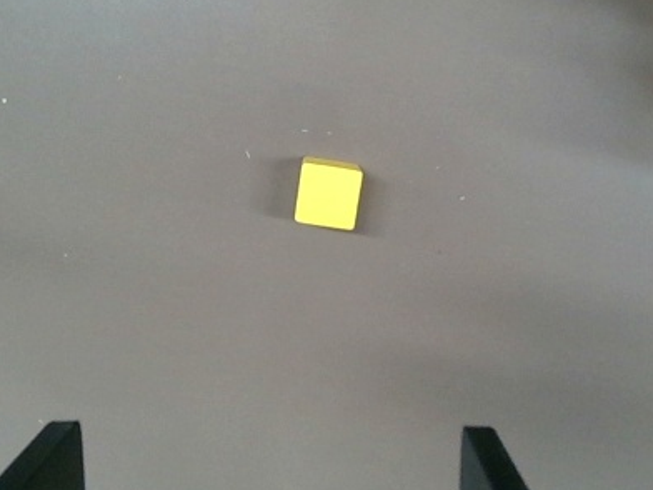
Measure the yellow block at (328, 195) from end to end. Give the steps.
Physical size: about 5.3 cm
Opposite edges: (324, 225), (333, 161)
Apparent size = sqrt((333 - 324)^2 + (225 - 161)^2) = 65 px
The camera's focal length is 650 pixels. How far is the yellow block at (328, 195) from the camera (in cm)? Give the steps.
Depth = focal length * physical size / apparent size = 650 * 5.3 / 65 = 53.0 cm
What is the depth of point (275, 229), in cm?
58.0
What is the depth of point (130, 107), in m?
0.56
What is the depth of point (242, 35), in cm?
54.9
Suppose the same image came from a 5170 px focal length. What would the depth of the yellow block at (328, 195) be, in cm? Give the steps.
Depth = focal length * physical size / apparent size = 5170 * 5.3 / 65 = 421.6 cm
